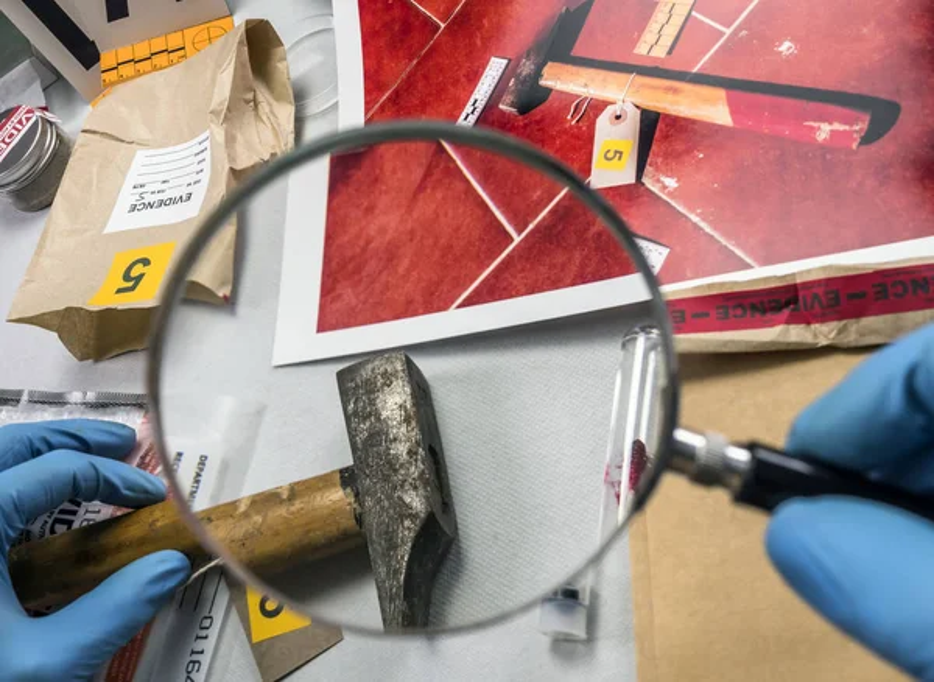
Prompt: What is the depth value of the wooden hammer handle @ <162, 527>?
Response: 30.8 cm

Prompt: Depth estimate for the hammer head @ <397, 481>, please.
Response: 30.2 cm

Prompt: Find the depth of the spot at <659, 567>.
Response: 29.3 cm

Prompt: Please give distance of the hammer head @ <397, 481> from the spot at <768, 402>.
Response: 11.3 cm

